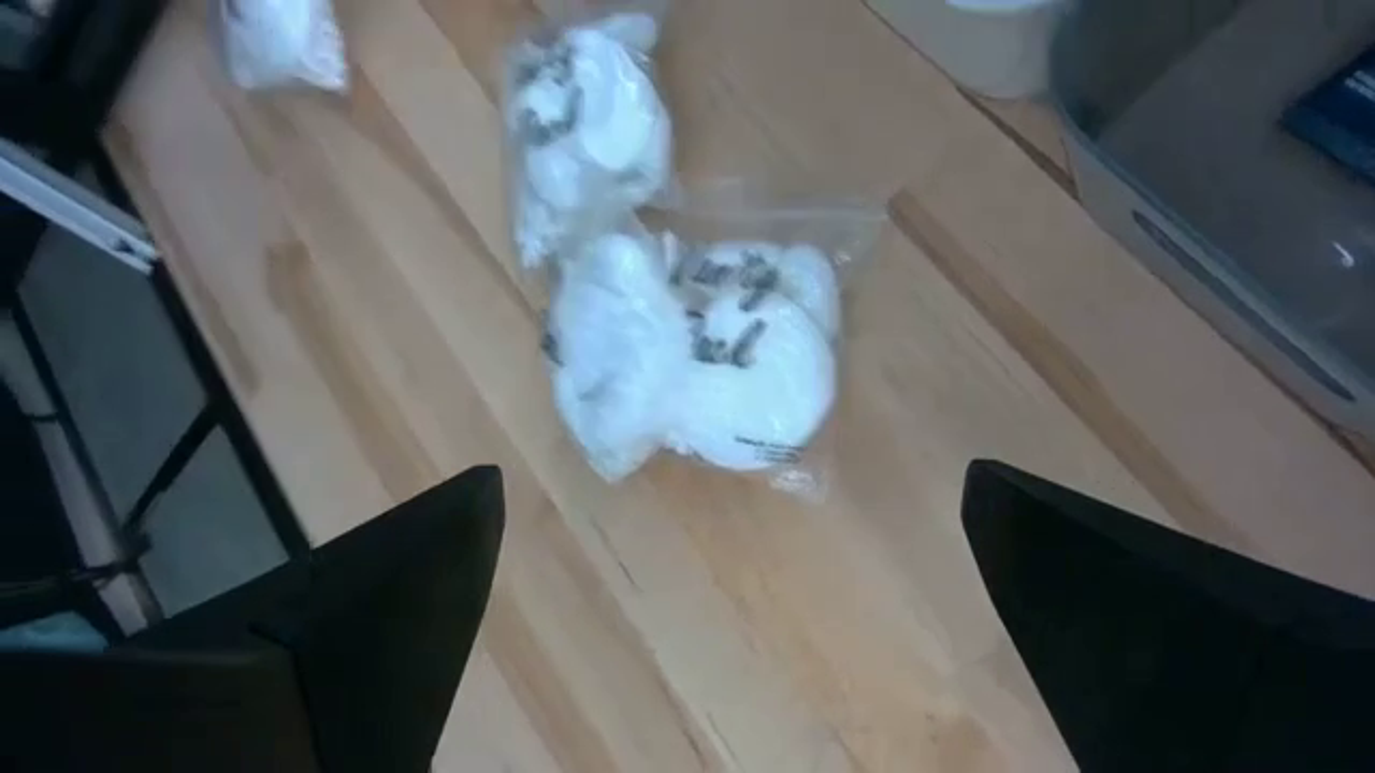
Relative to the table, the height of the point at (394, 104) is 0 inches.
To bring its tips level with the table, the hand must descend 6 inches.
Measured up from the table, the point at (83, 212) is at 1 inch.
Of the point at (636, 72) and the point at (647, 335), the point at (636, 72) is lower.
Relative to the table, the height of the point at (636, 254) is 2 inches.
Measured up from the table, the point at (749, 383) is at 1 inch.
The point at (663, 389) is 2 inches above the table.
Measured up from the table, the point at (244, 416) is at 0 inches.
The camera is 10 inches above the table.
